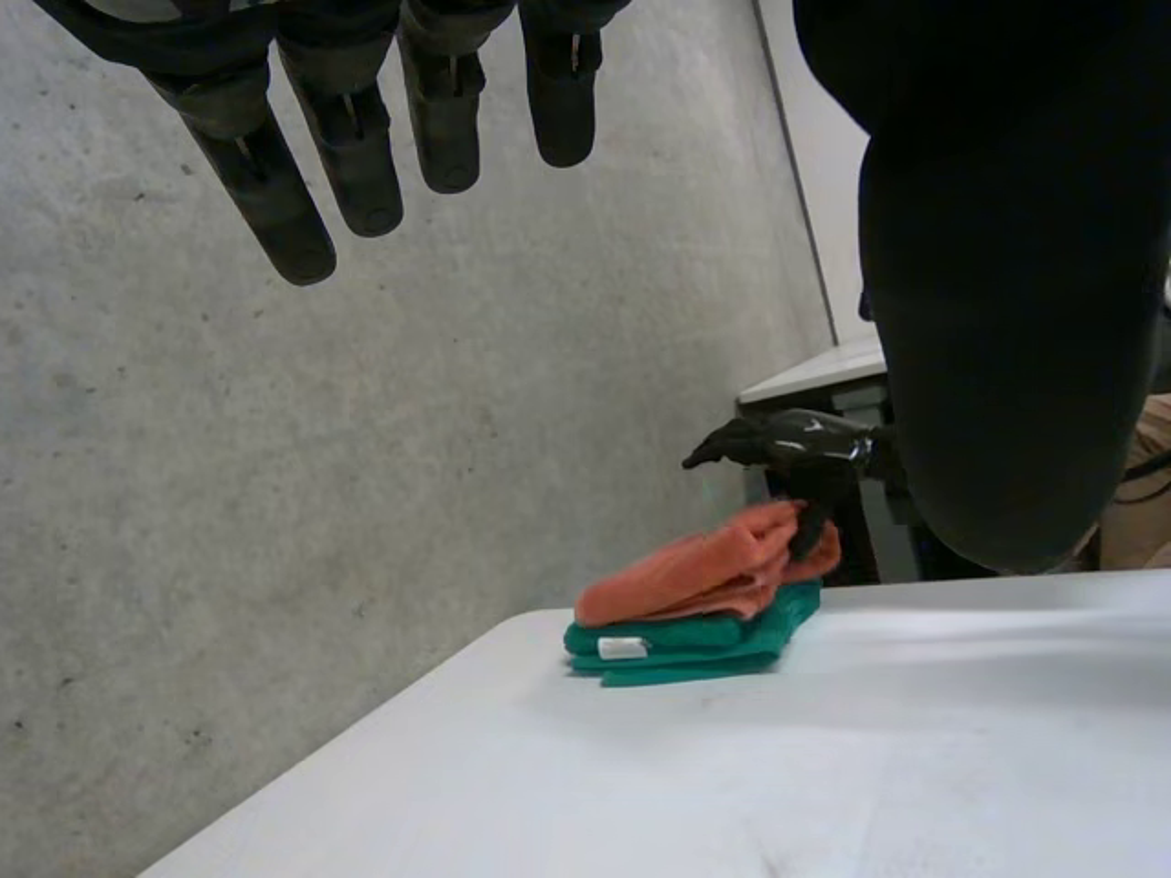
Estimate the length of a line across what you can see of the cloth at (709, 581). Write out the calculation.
True size ≈ 7.2 cm
Edges: (689, 539), (723, 612)
Size in the image = sqrt((723 - 689)^2 + (612 - 539)^2) = 81 px
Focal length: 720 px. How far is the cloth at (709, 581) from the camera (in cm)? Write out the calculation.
Distance = focal length * true size / size in the image = 720 * 7.2 / 81 = 64.0 cm
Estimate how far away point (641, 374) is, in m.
1.43
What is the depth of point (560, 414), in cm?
117.5
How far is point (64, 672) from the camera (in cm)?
56.0
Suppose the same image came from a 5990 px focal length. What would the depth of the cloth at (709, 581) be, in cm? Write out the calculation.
Distance = focal length * true size / size in the image = 5990 * 7.2 / 81 = 532.4 cm
